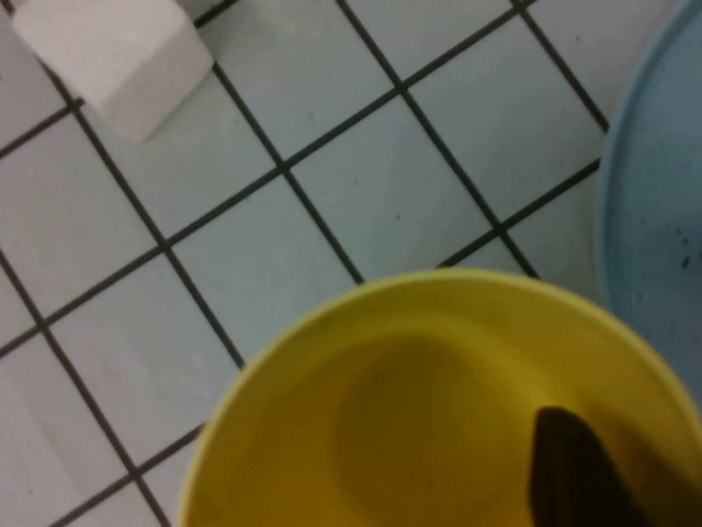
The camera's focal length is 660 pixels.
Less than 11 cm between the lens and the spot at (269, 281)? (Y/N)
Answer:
N
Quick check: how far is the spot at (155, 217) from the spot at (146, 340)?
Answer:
4.2 cm
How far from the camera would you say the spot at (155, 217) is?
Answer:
23.0 cm
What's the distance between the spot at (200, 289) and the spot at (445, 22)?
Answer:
12.4 cm
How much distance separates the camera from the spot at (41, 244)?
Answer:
22.9 cm
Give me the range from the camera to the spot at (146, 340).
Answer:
22.5 cm
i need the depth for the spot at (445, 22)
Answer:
22.8 cm
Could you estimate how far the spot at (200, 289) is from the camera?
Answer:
22.7 cm
